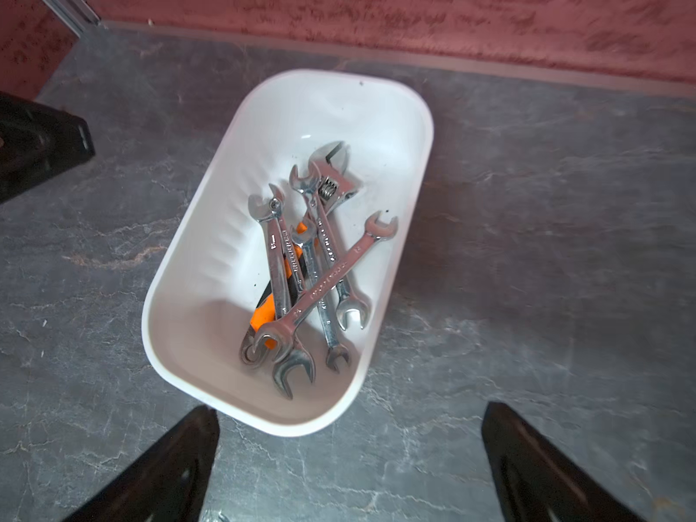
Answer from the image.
1. Could you check which is nearer to the camera, the surface at (8, 96) or the surface at (626, 187)?
the surface at (8, 96)
2. Estimate the distance between the camera and the surface at (542, 125). In centimeters, please.
roughly 27.0 cm
3. How far away does the surface at (509, 487) sit from the point where this was shot, in centimeters?
roughly 8.3 cm
4. How far does the surface at (86, 380) lie from the point of view of this shot, in centimeters?
roughly 27.3 cm
